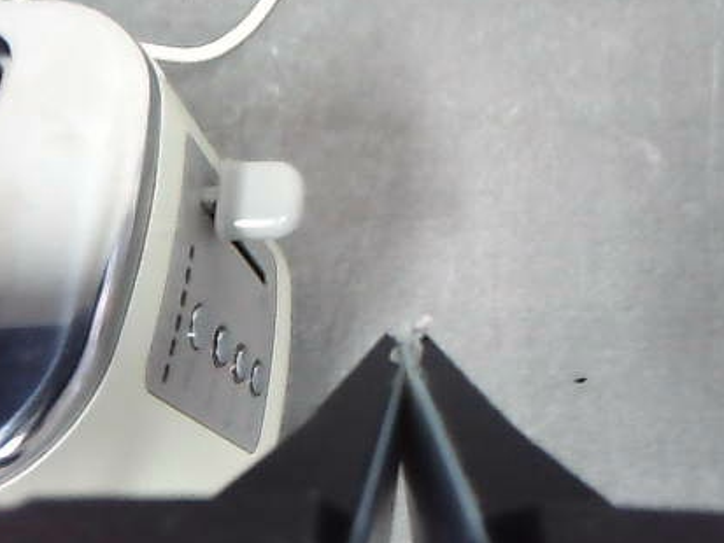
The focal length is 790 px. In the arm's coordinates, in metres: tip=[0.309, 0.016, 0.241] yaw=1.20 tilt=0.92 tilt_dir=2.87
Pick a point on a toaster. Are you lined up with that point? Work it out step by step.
Toaster: at (4, 288)
Spot straight below the gripper: (479, 541)
Offset right in the picture: about -0.112 m
Offset up in the picture: about 0.037 m
Picture right, in the arm's axes = (cos(yaw), sin(yaw)) = (cos(1.20), sin(1.20)) = (0.362, 0.932)
Picture up, in the arm's axes = (-sin(yaw), cos(yaw)) = (-0.932, 0.362)
Move = offset right * picture right + offset up * picture up = -0.112 * (0.362, 0.932) + 0.037 * (-0.932, 0.362) = (-0.075, -0.091) m
New position = tip + move = (0.309, 0.016) + (-0.075, -0.091) = (0.234, -0.075) m
Length of the move = sqrt((-0.075)^2 + (-0.091)^2) = 0.118 m
Lined up (within 0.02 m)? 0.118 >= 0.02, so no
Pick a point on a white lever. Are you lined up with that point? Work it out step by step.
White lever: at (260, 202)
Spot straight below the gripper: (479, 541)
Offset right in the picture: about -0.064 m
Offset up in the picture: about 0.087 m
Picture right, in the arm's axes = (cos(yaw), sin(yaw)) = (cos(1.20), sin(1.20)) = (0.362, 0.932)
Picture up, in the arm's axes = (-sin(yaw), cos(yaw)) = (-0.932, 0.362)
Move = offset right * picture right + offset up * picture up = -0.064 * (0.362, 0.932) + 0.087 * (-0.932, 0.362) = (-0.104, -0.028) m
New position = tip + move = (0.309, 0.016) + (-0.104, -0.028) = (0.205, -0.012) m
Length of the move = sqrt((-0.104)^2 + (-0.028)^2) = 0.108 m
Lined up (within 0.02 m)? 0.108 >= 0.02, so no
